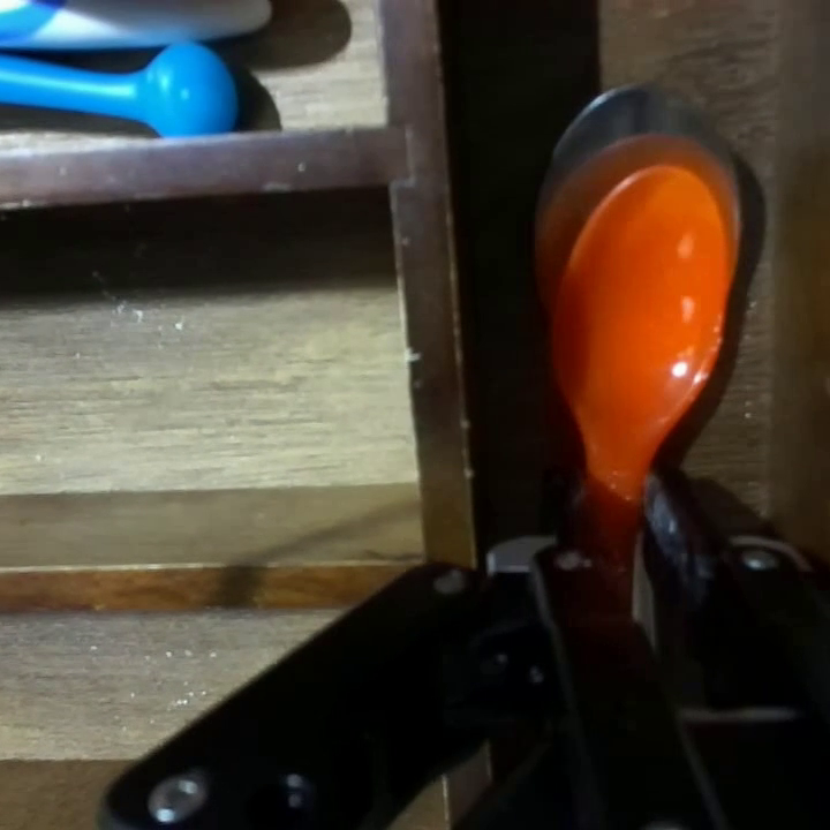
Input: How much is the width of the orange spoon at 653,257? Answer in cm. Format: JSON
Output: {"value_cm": 3}
